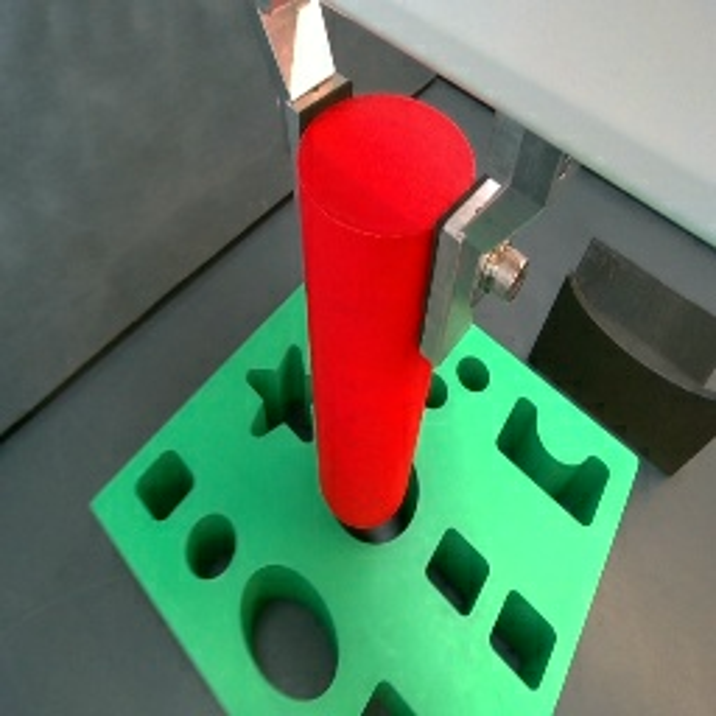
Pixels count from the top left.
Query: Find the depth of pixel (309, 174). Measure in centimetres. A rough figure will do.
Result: About 12 cm.
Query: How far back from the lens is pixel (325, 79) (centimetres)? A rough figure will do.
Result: It's about 14 cm away.
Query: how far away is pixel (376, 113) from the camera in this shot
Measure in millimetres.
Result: The camera is 132 mm from pixel (376, 113).
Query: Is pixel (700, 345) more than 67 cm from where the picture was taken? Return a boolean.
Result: false
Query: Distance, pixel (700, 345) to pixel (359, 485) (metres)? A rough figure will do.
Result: My estimate is 0.33 m.
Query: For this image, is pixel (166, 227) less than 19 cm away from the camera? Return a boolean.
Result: false
